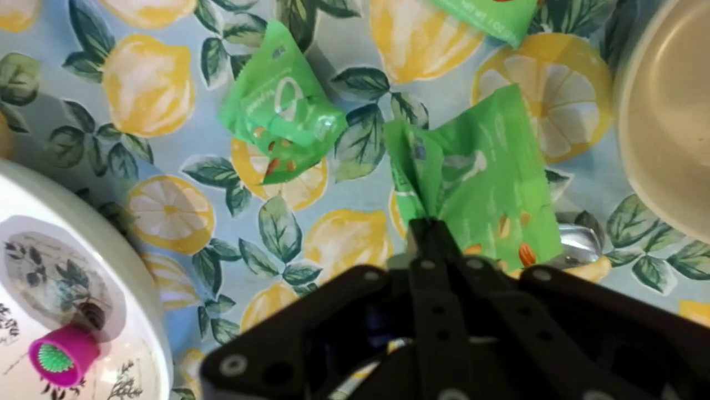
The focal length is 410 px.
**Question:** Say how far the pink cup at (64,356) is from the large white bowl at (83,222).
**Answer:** 19.4 centimeters

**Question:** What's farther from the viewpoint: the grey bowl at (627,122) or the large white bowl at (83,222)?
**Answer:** the large white bowl

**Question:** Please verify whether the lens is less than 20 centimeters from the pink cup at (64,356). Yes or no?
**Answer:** no

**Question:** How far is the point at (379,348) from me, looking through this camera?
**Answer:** 12.3 centimeters

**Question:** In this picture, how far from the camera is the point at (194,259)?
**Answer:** 35.9 centimeters

